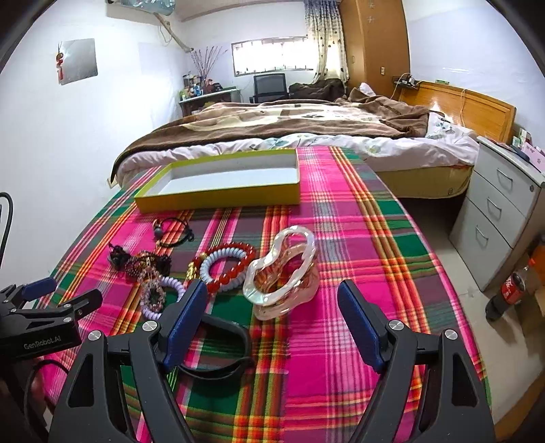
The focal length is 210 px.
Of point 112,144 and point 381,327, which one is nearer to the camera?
point 381,327

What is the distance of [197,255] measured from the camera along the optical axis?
0.762 feet

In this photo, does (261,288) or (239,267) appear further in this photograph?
(239,267)

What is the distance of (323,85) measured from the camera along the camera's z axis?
7.055ft

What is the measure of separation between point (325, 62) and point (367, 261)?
115.92 inches

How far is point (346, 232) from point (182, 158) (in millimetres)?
748

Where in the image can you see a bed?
[290,126]

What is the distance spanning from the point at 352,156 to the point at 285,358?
42.8cm

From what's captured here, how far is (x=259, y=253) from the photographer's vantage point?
22.6cm

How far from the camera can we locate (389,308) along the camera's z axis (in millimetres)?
153

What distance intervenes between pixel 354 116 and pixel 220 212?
127.0cm

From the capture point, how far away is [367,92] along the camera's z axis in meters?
1.600

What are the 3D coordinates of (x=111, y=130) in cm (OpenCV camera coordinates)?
(-132.1, -81.7, 120.9)

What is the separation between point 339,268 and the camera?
0.649 ft

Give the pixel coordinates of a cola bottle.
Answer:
[507, 293]

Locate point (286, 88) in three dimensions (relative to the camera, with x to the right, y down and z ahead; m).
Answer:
(0.202, -1.870, 2.330)

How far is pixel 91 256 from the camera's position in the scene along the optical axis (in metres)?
0.243

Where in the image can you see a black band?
(218, 351)

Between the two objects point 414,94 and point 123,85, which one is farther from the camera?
point 414,94

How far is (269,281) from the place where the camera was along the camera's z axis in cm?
18.1

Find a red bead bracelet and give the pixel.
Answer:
(227,266)

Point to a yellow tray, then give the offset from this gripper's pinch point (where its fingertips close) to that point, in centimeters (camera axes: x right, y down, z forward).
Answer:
(218, 199), offset (-7.7, -7.9, 16.4)
